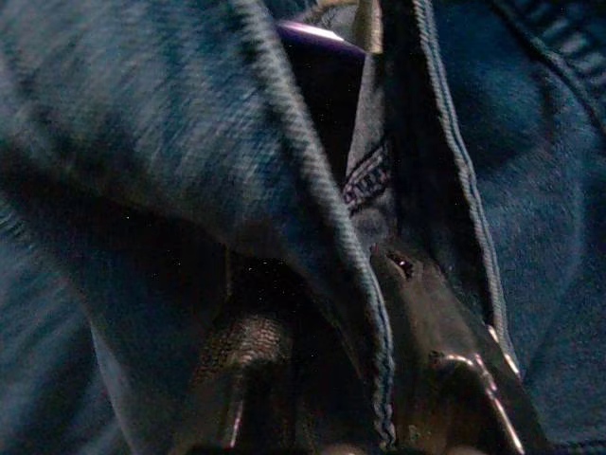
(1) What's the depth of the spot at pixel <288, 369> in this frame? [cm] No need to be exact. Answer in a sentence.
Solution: From where the picture was taken, the spot at pixel <288, 369> is about 6 cm away.
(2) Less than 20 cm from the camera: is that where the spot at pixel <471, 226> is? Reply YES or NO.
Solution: YES.
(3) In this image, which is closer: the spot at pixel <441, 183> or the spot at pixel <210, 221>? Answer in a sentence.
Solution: Of the spot at pixel <441, 183> and the spot at pixel <210, 221>, nearest the camera position is the spot at pixel <210, 221>.
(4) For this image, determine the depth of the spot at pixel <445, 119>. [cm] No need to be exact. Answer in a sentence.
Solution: Relative to the camera, the spot at pixel <445, 119> sits at a depth of 8 cm.
